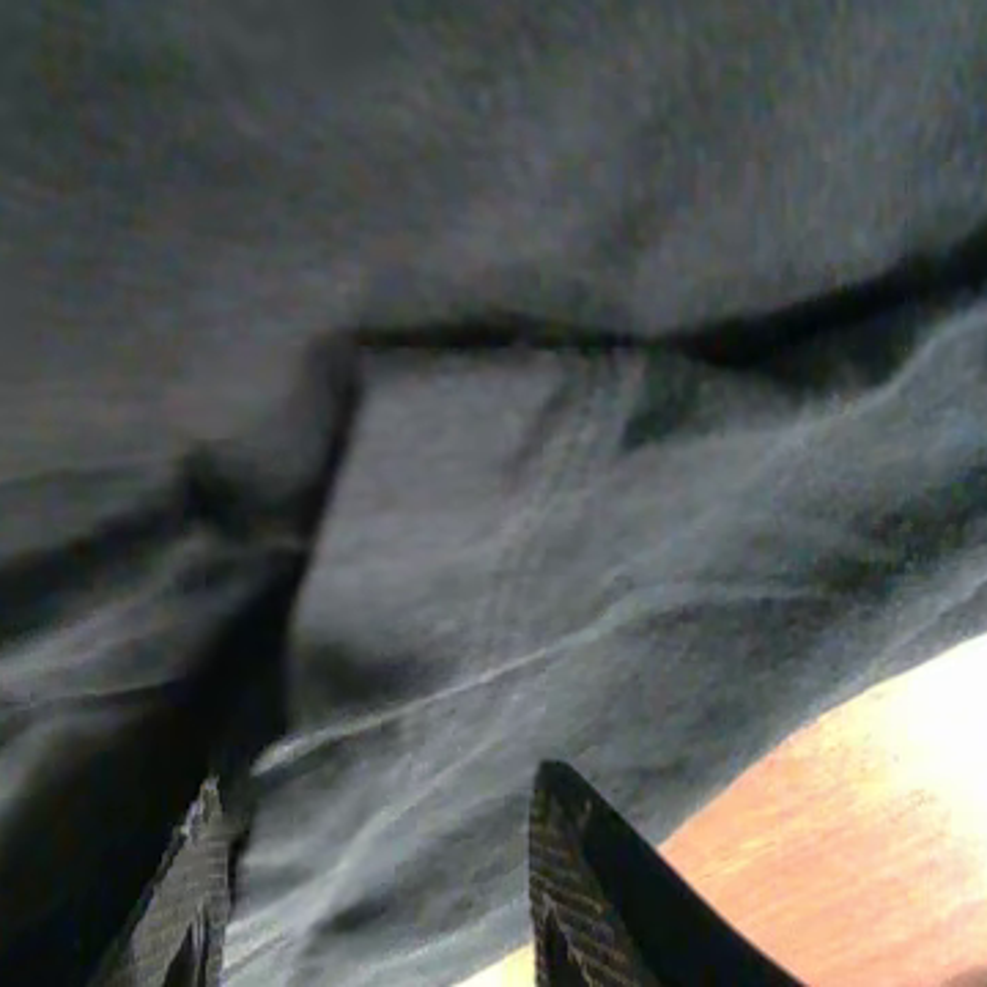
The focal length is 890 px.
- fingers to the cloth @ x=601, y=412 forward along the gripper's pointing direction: 0.8 centimeters
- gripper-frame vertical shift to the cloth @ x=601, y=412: up: 4.2 centimeters
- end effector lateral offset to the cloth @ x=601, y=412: right: 2.1 centimeters
